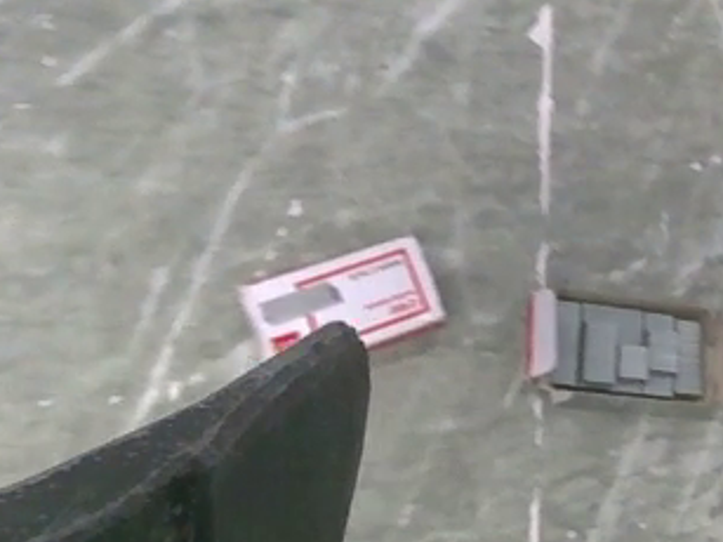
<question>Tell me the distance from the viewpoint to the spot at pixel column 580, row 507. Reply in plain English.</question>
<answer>I'd say 15.5in.</answer>
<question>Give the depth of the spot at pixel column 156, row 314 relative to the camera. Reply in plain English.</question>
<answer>Somewhere near 16.0in.</answer>
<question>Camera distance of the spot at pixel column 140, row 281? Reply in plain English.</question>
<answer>I'd say 16.2in.</answer>
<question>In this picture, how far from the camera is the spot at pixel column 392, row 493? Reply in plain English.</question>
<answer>The spot at pixel column 392, row 493 sits about 15.4in away.</answer>
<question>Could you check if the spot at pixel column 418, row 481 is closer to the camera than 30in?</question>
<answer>yes</answer>
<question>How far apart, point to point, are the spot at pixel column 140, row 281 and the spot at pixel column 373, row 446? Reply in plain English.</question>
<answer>Looks like 4.2in.</answer>
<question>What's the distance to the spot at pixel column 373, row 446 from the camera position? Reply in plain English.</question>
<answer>It's about 15.6in away.</answer>
